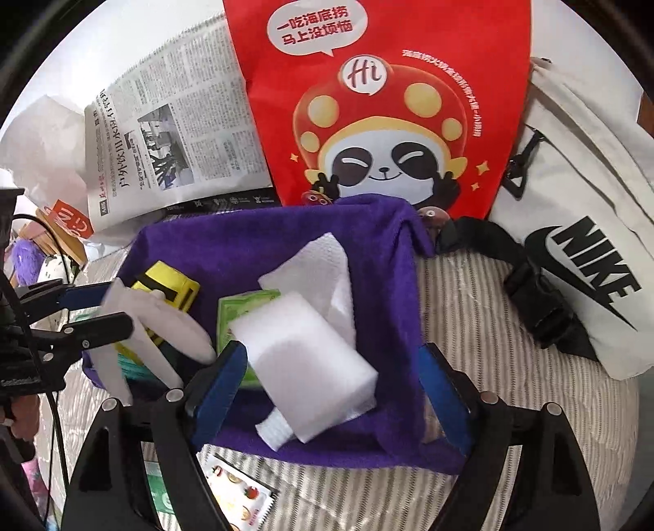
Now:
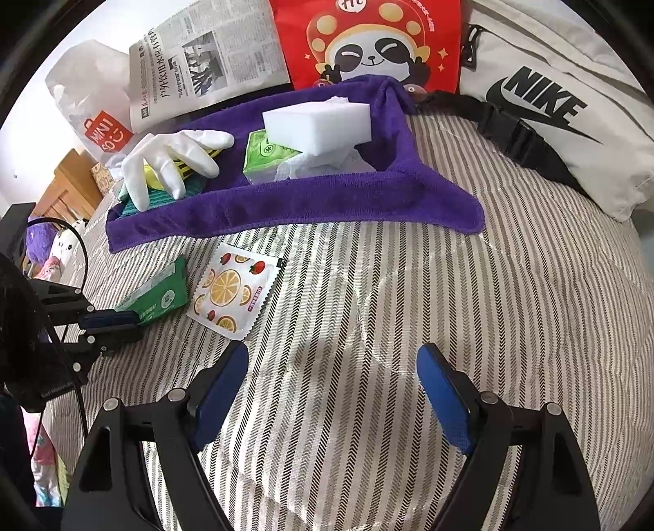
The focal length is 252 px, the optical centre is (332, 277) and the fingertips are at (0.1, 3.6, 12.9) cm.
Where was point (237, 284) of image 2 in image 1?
[235, 503]
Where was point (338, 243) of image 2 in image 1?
[327, 485]
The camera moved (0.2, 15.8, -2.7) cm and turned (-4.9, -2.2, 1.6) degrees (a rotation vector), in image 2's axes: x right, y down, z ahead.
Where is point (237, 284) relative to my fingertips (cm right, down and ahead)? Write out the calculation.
Match in image 1: (235, 503)
Lens distortion: too large to triangulate
Estimated depth: about 16.9 cm
Right of the camera: about -6.7 cm
Down from the camera: about 0.5 cm
Offset = (right, down, depth) - fingertips = (-6.7, 0.5, 16.9) - (0.1, 3.6, 12.9) = (-6.8, -3.1, 4.0) cm
Between the fingers? no
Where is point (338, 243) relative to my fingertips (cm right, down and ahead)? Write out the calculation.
Match in image 1: (327, 485)
Lens distortion: too large to triangulate
Estimated depth: about 17.1 cm
Right of the camera = (x - centre x) * depth / focal length = (338 - 332) * 17.1 / 252 = 0.4 cm
Down from the camera = (y - centre y) * depth / focal length = (243 - 277) * 17.1 / 252 = -2.3 cm
Offset = (right, down, depth) - fingertips = (0.4, -2.3, 17.1) - (0.1, 3.6, 12.9) = (0.3, -5.9, 4.2) cm
Between the fingers? no
